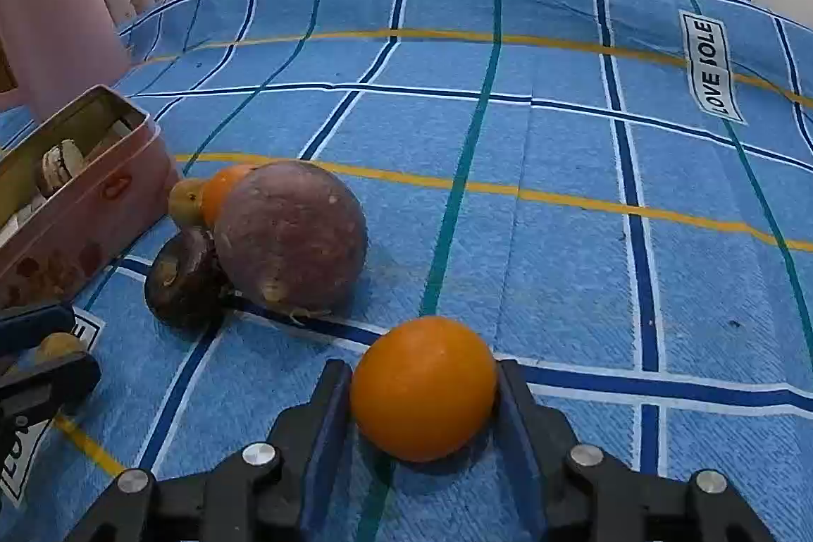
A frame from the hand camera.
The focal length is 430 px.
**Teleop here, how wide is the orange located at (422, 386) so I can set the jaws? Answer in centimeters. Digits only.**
3.8

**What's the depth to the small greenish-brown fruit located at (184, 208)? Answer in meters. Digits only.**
0.169

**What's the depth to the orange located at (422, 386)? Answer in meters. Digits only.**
0.097

